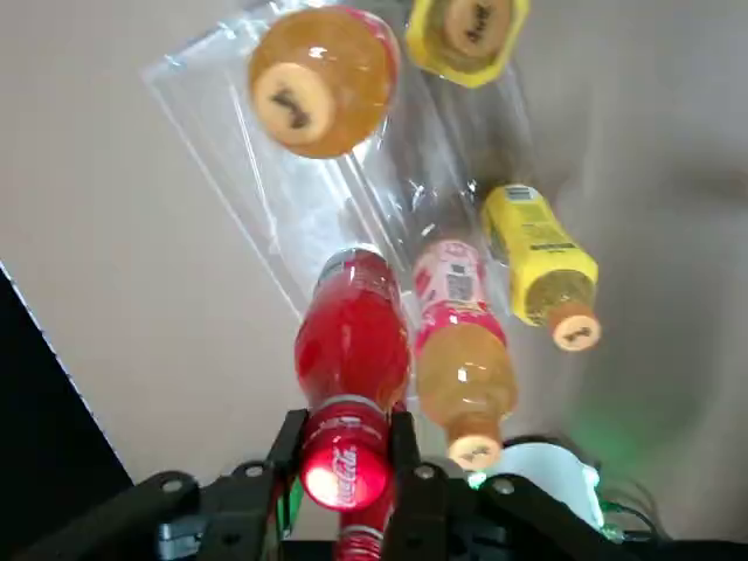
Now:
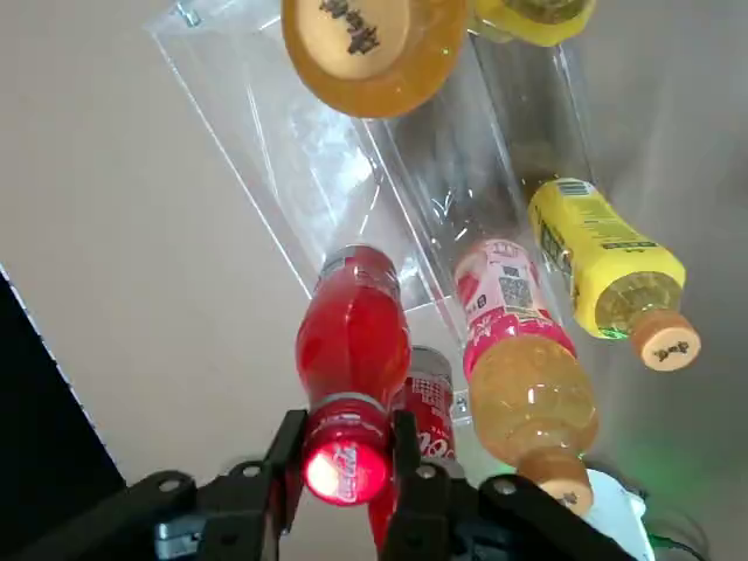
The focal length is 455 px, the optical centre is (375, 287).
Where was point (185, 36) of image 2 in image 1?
[175, 78]
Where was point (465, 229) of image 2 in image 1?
[428, 229]
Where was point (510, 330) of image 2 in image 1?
[452, 319]
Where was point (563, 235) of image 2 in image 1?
[505, 236]
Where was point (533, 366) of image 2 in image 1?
[465, 349]
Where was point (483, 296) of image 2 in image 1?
[433, 290]
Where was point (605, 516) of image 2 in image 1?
[562, 487]
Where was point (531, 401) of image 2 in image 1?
[463, 378]
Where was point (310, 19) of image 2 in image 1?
[262, 103]
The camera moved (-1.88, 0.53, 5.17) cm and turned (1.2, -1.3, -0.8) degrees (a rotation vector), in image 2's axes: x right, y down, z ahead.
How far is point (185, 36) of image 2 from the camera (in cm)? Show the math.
Match in image 1: (175, 78)
Lens distortion: small
Without the rotation = (175, 78) rotated by (-1.2, 1.3, 0.8) degrees = (192, 89)
Disparity in y = 89 - 36 = 53 px
Pixels from centre = 89 - 287 = -198 px
Depth = (focal length * move down - pixels from centre * move ahead) / disparity = (455 * 0.53 - (-198) * 5.17) / 53 = (241.15 - (-1023.66)) / 53 = 1264.81 / 53 = 23.9 cm
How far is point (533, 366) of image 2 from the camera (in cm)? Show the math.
Match in image 1: (465, 349)
Lens distortion: small
Without the rotation = (465, 349) rotated by (-1.2, 1.3, 0.8) degrees = (475, 360)
Disparity in x = 475 - 533 = -58 px
Pixels from centre = 475 - 375 = 100 px
Depth = (focal length * move right - pixels from centre * move ahead) / disparity = (455 * (-1.88) - 100 * 5.17) / (-58) = (-855.4 - 517) / (-58) = -1372.4 / (-58) = 23.7 cm
